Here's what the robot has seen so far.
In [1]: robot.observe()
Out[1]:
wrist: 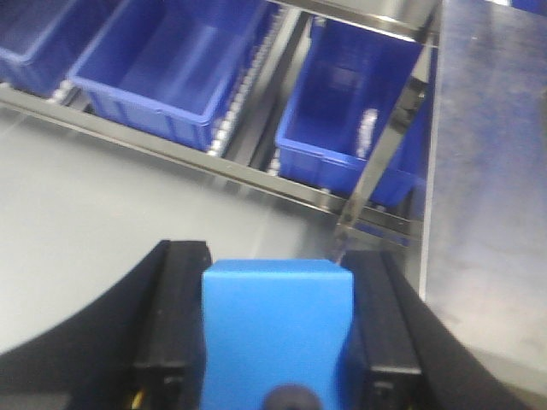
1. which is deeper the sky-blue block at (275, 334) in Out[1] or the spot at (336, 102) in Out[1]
spot at (336, 102) in Out[1]
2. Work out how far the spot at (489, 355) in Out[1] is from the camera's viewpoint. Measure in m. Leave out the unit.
0.298
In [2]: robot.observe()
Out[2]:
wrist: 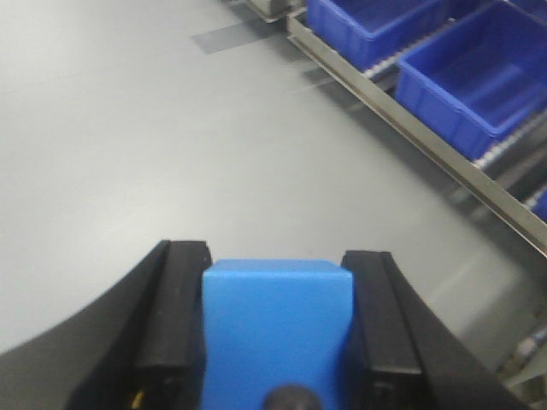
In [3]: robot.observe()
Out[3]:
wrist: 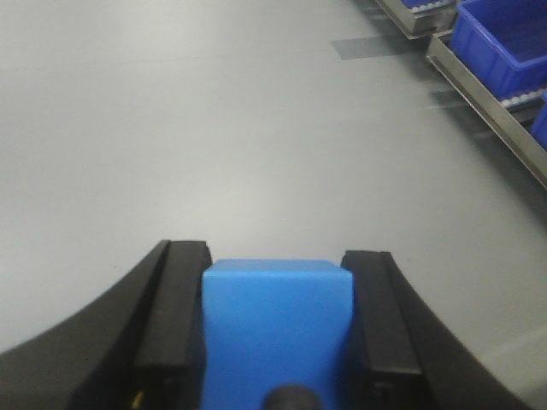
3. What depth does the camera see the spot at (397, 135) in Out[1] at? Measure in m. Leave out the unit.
0.660
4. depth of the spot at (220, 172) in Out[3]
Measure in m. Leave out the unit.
1.347
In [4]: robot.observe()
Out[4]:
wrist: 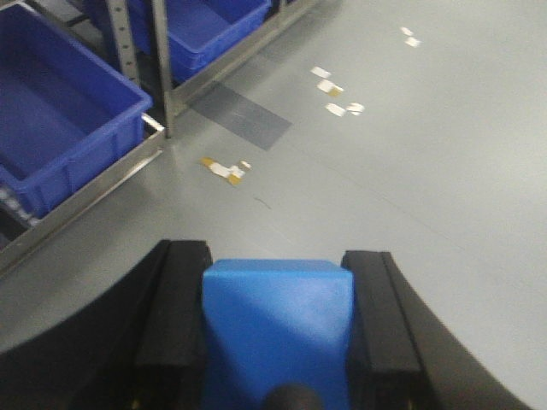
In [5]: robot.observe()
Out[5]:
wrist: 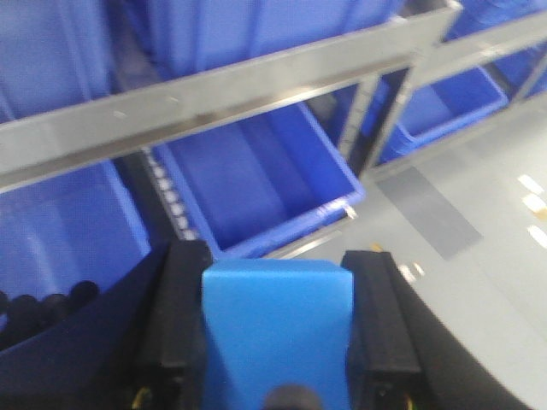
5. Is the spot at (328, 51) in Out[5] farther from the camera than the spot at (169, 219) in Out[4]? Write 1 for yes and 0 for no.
0
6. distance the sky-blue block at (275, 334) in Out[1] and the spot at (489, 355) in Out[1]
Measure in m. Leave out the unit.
0.270
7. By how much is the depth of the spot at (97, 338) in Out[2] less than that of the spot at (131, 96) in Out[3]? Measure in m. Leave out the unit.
1.492
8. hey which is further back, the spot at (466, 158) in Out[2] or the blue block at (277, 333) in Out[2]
spot at (466, 158) in Out[2]
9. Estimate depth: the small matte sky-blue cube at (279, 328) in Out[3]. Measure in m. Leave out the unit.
0.099
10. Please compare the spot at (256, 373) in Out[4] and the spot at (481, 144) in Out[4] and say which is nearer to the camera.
spot at (256, 373) in Out[4]
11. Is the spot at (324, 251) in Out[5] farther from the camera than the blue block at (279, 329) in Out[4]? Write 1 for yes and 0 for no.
1
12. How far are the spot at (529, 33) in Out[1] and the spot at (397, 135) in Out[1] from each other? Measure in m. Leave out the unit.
0.215
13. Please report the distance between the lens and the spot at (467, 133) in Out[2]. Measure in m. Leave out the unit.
1.113
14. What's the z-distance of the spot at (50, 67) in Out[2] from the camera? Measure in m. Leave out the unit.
1.704
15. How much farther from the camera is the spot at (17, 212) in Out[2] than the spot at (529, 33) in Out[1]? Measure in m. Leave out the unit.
0.824
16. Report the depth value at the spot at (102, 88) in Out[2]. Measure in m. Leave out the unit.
1.638
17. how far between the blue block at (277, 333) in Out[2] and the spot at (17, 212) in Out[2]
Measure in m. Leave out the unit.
1.446
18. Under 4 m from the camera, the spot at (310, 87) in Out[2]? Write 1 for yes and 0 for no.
1
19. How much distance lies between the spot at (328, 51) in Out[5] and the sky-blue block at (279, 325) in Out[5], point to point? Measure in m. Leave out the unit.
0.521
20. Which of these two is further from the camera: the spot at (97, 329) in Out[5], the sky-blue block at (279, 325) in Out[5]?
sky-blue block at (279, 325) in Out[5]
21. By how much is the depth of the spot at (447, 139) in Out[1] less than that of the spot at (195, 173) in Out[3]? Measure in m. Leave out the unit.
0.958
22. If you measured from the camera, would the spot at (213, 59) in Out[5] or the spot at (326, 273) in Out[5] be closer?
spot at (326, 273) in Out[5]
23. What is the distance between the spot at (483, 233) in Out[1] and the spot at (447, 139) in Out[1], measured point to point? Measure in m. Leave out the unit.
0.101
